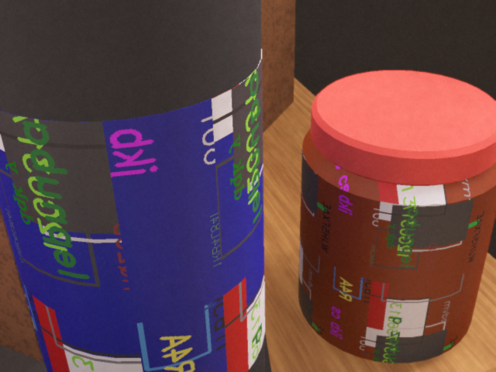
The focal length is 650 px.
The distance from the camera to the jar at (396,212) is 0.24 meters.
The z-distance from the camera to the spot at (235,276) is 0.21 meters.
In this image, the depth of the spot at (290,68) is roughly 0.50 meters.
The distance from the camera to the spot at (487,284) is 0.34 meters.
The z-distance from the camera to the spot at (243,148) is 0.19 meters.
